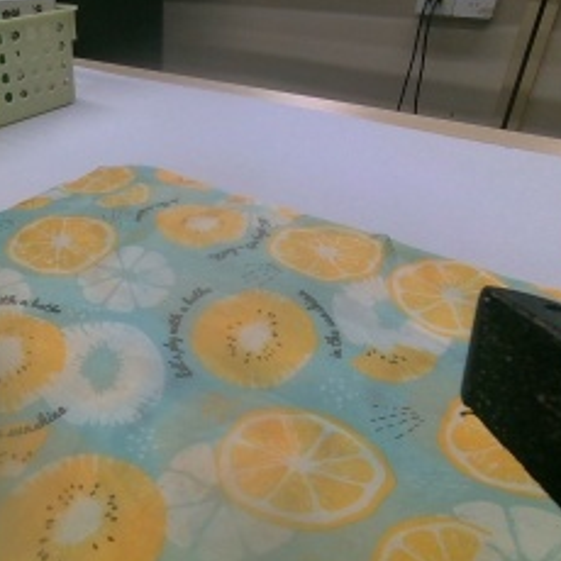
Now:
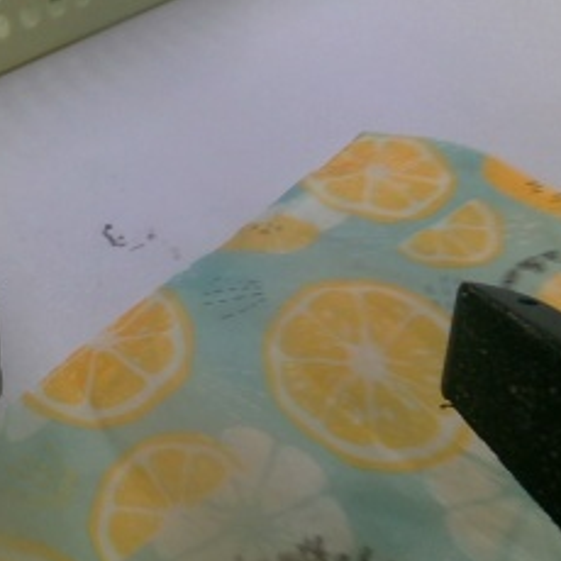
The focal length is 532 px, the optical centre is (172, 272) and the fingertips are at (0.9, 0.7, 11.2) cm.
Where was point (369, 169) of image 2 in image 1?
[93, 178]
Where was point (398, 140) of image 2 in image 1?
[116, 167]
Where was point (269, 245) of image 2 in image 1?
[26, 207]
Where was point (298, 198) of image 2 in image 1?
[49, 191]
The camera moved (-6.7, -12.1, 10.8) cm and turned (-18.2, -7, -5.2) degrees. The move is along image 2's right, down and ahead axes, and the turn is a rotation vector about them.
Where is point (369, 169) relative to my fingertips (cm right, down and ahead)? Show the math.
In image 1: (93, 178)
Lens distortion: small
Without the rotation = (93, 178) rotated by (18.2, 7, 5.2) degrees = (172, -16)
Parallax in x = 172 − 369 = -197 px
Pixels from centre = 172 − 172 = 0 px
Depth = (focal length × move right − pixels from centre × move ahead) ÷ parallax = (532 × (-6.7) − 0 × 10.8) ÷ (-197) = (-3564.4 − 0) ÷ (-197) = -3564.4 ÷ (-197) = 18.1 cm
Right of the camera = (x − centre x) × depth ÷ focal length = (369 − 172) × 18.1 ÷ 532 = 6.7 cm
Down from the camera = (y − centre y) × depth ÷ focal length = (169 − 272) × 18.1 ÷ 532 = -3.5 cm
From the fingertips = (right, down, depth) − fingertips = (6.7, -3.5, 18.1) − (0.9, 0.7, 11.2) = (5.8, -4.2, 6.9) cm
Is that point where the fingertips would close? no
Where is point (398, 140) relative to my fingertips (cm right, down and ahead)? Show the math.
In image 1: (116, 167)
Lens distortion: small
Without the rotation = (116, 167) rotated by (18.2, 7, 5.2) degrees = (198, -29)
Parallax in x = 198 − 398 = -200 px
Pixels from centre = 198 − 172 = 26 px
Depth = (focal length × move right − pixels from centre × move ahead) ÷ parallax = (532 × (-6.7) − 26 × 10.8) ÷ (-200) = (-3564.4 − 280.8) ÷ (-200) = -3845.2 ÷ (-200) = 19.2 cm
Right of the camera = (x − centre x) × depth ÷ focal length = (398 − 172) × 19.2 ÷ 532 = 8.2 cm
Down from the camera = (y − centre y) × depth ÷ focal length = (140 − 272) × 19.2 ÷ 532 = -4.8 cm
From the fingertips = (right, down, depth) − fingertips = (8.2, -4.8, 19.2) − (0.9, 0.7, 11.2) = (7.3, -5.5, 8.0) cm
Is that point where the fingertips would close? no
